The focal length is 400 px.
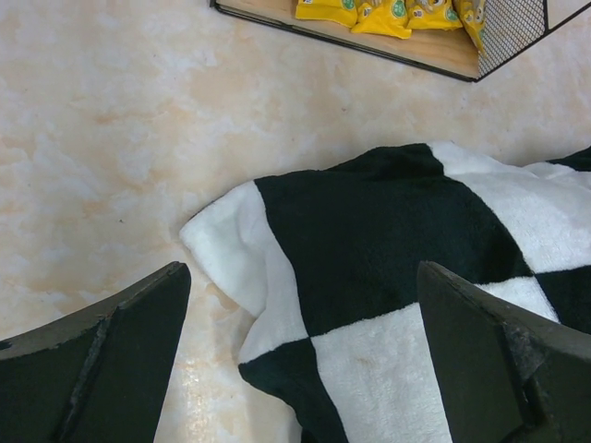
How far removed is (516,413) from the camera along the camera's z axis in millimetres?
80

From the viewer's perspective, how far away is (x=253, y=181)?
1.078 ft

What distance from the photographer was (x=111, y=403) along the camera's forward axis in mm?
90

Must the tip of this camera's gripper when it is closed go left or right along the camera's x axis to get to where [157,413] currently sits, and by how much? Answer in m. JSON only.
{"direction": "left", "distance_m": 0.044}

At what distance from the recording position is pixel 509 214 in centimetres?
26.5

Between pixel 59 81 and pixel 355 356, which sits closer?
pixel 355 356

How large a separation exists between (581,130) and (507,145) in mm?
133

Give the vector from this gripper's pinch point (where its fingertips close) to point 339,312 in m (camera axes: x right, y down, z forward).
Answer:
(0.025, 0.037, 0.100)

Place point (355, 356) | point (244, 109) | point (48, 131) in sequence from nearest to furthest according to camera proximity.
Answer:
point (355, 356) < point (48, 131) < point (244, 109)

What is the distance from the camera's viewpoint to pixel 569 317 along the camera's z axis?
0.23 metres

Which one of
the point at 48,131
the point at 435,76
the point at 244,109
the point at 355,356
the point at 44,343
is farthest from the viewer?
the point at 435,76

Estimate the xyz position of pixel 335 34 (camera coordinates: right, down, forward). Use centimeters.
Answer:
(3.9, -18.1, 38.5)

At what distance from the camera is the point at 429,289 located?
0.14 m

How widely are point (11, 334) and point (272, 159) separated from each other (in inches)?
9.22

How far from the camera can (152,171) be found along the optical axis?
1.054 ft

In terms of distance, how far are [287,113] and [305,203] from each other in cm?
12.1

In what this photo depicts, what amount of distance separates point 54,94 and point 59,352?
301mm

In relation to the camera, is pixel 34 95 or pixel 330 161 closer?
pixel 34 95

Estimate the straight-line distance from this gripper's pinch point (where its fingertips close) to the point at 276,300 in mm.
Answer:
136

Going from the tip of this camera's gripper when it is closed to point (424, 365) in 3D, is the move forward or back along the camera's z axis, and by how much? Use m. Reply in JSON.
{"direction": "forward", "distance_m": 0.071}

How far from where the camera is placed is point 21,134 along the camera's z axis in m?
0.30

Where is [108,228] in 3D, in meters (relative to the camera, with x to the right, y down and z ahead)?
(-0.142, 0.005, 0.304)

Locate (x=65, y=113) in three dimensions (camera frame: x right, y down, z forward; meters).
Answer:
(-0.177, -0.083, 0.308)

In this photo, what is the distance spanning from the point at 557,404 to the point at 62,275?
0.31 metres

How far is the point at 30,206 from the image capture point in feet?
0.95

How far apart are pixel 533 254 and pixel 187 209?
0.25 metres

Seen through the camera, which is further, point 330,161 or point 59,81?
point 330,161
